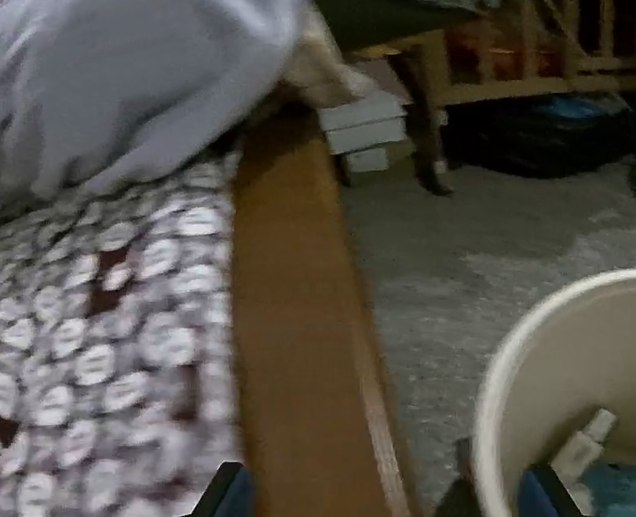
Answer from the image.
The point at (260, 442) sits 18.4 cm from the camera.
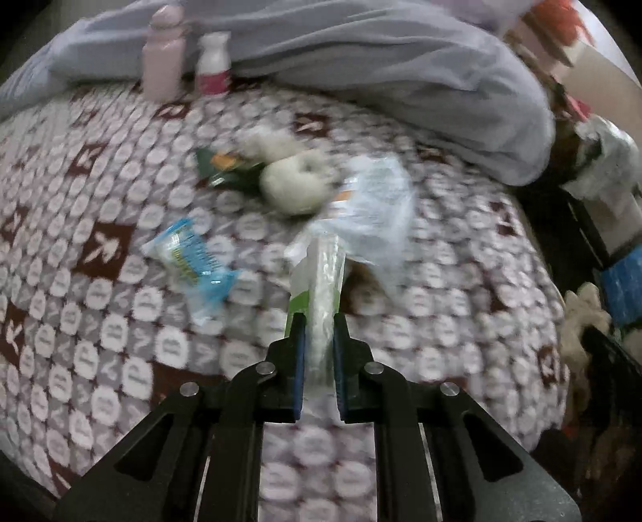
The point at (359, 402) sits 6.4 cm from the camera.
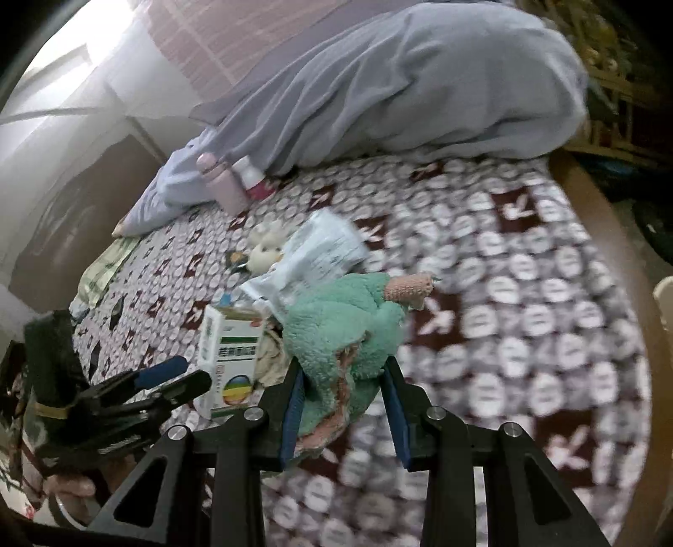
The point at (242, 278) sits 38.9 cm from the camera.
